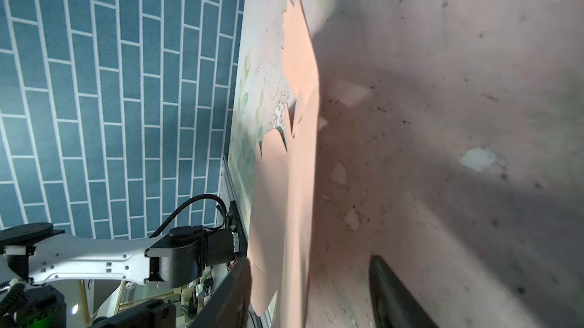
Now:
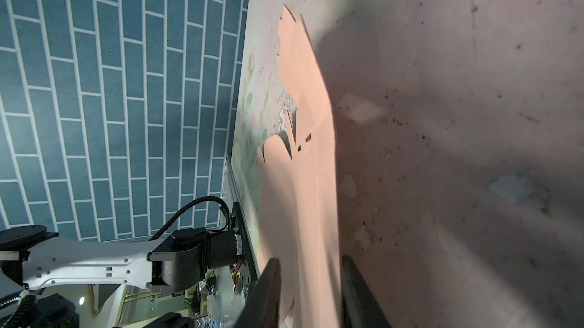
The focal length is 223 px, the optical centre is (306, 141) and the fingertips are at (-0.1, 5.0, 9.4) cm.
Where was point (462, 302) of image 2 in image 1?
[439, 267]
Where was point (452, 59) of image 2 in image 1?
[427, 50]
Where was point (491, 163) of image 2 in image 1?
[460, 140]
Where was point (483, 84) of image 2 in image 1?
[453, 70]
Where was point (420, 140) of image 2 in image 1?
[401, 124]
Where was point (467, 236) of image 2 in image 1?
[442, 207]
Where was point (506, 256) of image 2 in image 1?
[474, 220]
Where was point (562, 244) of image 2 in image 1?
[517, 203]
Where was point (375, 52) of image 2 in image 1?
[362, 47]
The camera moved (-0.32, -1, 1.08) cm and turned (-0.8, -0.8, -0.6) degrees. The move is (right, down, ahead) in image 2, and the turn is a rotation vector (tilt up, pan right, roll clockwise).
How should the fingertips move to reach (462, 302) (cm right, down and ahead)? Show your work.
In image 1: (439, 267)
Lens distortion: small
Corrected for the turn = (439, 267) rotated by (0.8, 0.8, 0.6) degrees = (441, 265)
Disparity in y = 265 - 302 = -37 px
Pixels from centre = 265 - 141 = 124 px
Depth = (focal length · move down - pixels from centre · move ahead) / disparity = (223 · (-1) - 124 · 1.08) / (-37) = (-223 - 133.92) / (-37) = -356.92 / (-37) = 9.6 cm
Right of the camera ≈ 6.8 cm
Down from the camera ≈ 6.5 cm
Offset = (right, down, depth) - fingertips = (6.8, 6.5, 9.6) - (-0.1, 5.0, 9.4) = (6.9, 1.5, 0.2) cm
Between the fingers? no
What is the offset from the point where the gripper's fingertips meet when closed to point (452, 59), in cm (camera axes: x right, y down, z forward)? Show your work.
In image 1: (427, 50)
Lens distortion: small
Corrected for the turn = (427, 50) rotated by (0.8, 0.8, 0.6) degrees = (433, 47)
Disparity in x = 433 - 452 = -19 px
Pixels from centre = 433 - 306 = 127 px
Depth = (focal length · move right - pixels from centre · move ahead) / disparity = (223 · (-0.32) - 127 · 1.08) / (-19) = (-71.36 - 137.16) / (-19) = -208.52 / (-19) = 11.0 cm
Right of the camera ≈ 7.2 cm
Down from the camera ≈ -3.7 cm
Offset = (right, down, depth) - fingertips = (7.2, -3.7, 11.0) - (-0.1, 5.0, 9.4) = (7.3, -8.7, 1.6) cm
Between the fingers? no
